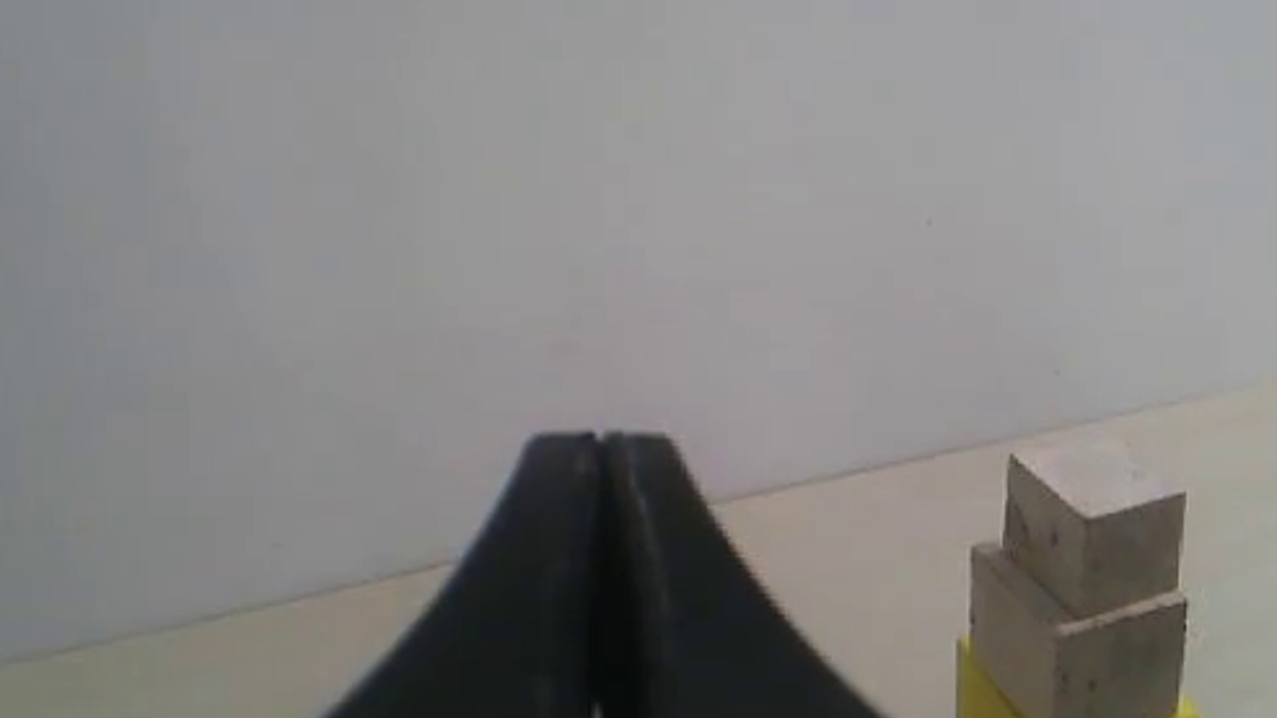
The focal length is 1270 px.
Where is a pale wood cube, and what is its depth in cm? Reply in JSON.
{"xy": [1096, 530], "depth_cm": 39.1}
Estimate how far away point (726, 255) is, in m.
0.729
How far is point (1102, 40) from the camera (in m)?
0.740
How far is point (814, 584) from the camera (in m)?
0.711
